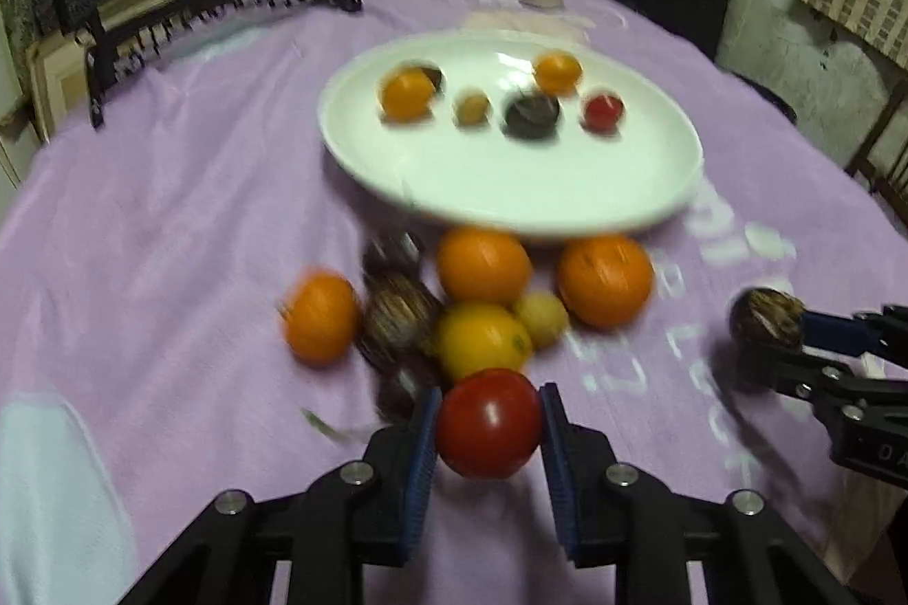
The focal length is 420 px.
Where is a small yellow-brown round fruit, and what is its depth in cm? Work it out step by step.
Location: (538, 311)
Edge pixels: (528, 293), (558, 339)
Size in pixels = √((558 − 528)² + (339 − 293)²) = 55 px
Actual size ≈ 2.3 cm
Depth = focal length × actual size ÷ size in pixels = 420 × 2.3 ÷ 55 = 17.6 cm
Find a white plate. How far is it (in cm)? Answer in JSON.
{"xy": [573, 183], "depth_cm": 25.0}
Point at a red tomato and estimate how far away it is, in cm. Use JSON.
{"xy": [488, 419], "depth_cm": 10.2}
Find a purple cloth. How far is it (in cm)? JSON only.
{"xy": [141, 264], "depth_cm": 18.8}
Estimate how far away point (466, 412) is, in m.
0.104
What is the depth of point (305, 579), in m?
0.046
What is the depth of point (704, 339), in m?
0.195
